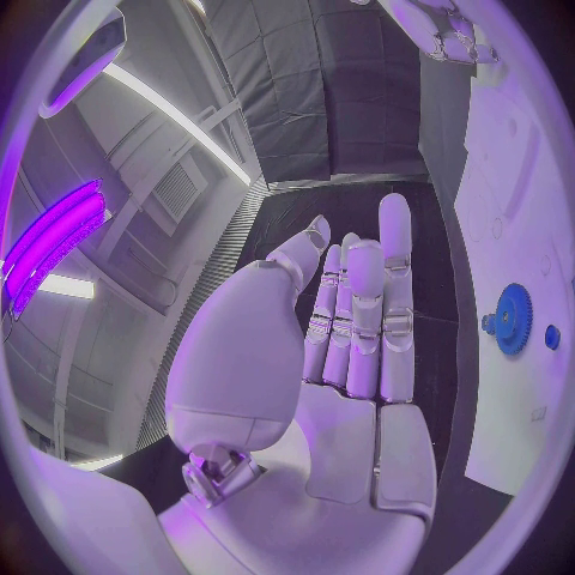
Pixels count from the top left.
Pixel (272, 126) has a depth from the camera of 1.1 m.
The z-distance from the camera to pixel (253, 247) is 1.1 m.
In camera coordinates, pixel (337, 174) has a depth of 1.3 m.
Pixel (169, 312) sits 1.2 m from the camera.
distance from pixel (169, 312) to pixel (401, 165) is roughly 2.3 m
The distance of pixel (272, 126) from pixel (205, 253) is about 1.1 m.
Pixel (401, 165) sits 1.0 m from the camera.
The depth of pixel (221, 123) is 1.7 m.
